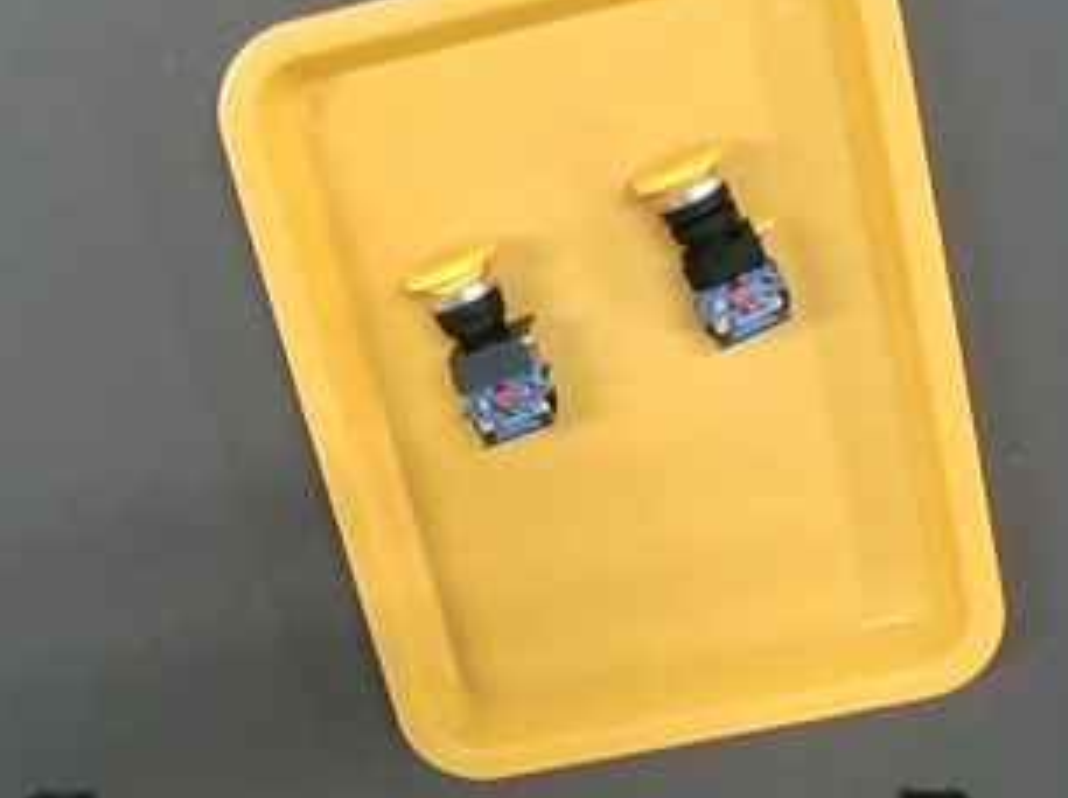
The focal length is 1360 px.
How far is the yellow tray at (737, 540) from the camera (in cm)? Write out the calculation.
Real size ≈ 26.2 cm
Edges: (309, 430), (942, 277)
Size in the image = √((942 − 309)² + (430 − 277)²) = 651 px
Distance = focal length × real size / size in the image = 1360 × 26.2 / 651 = 54.7 cm
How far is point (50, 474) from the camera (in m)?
0.61
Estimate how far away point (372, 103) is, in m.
0.55
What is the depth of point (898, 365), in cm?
56.5
